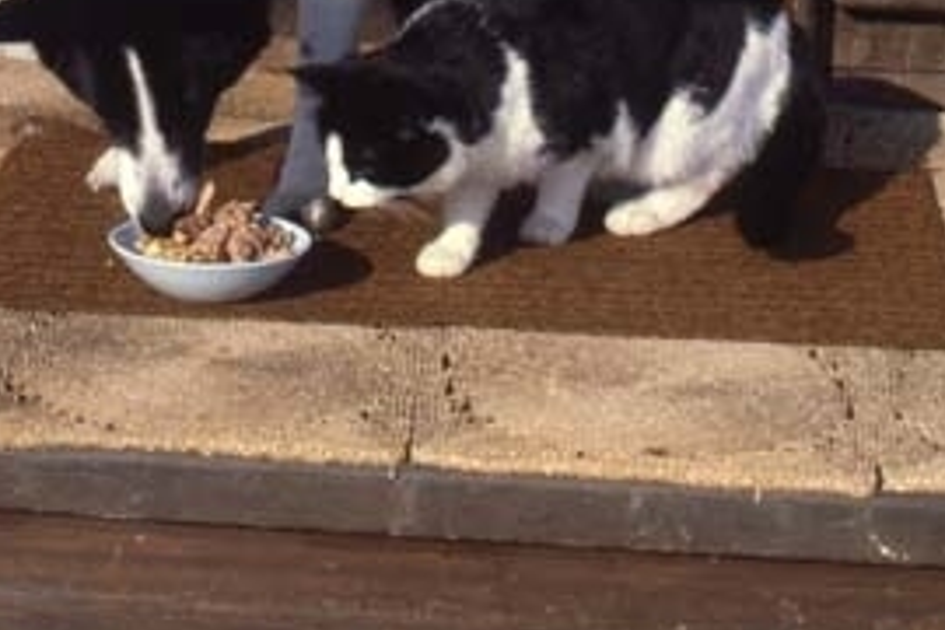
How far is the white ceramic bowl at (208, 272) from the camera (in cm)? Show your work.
Endpoints: (107, 247), (311, 247)
Physical span ≈ 24.6 cm
Span in pixels = 311 - 107 = 204 px
Focal length ≈ 2810 px
Depth = focal length × physical span / span in pixels = 2810 × 24.6 / 204 = 338.9 cm
